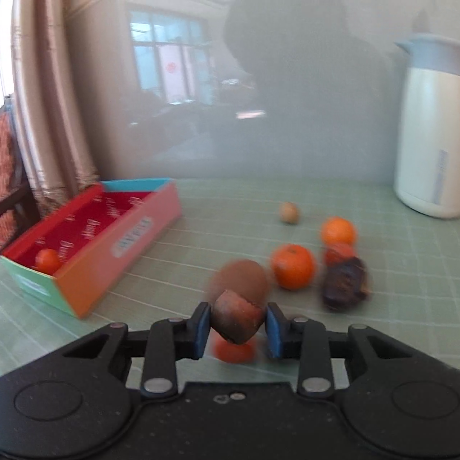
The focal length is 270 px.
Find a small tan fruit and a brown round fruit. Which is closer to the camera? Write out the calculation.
Small tan fruit: pixel (289, 213), depth ≈ 33.6 cm
Brown round fruit: pixel (244, 275), depth ≈ 21.1 cm
Comparison: 21.1 < 33.6
Closer: brown round fruit
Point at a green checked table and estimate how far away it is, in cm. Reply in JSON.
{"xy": [424, 306], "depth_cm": 19.8}
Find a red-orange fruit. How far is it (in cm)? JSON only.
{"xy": [336, 252], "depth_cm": 24.1}
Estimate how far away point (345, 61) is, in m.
0.347
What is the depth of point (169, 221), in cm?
38.2
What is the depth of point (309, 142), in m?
0.456
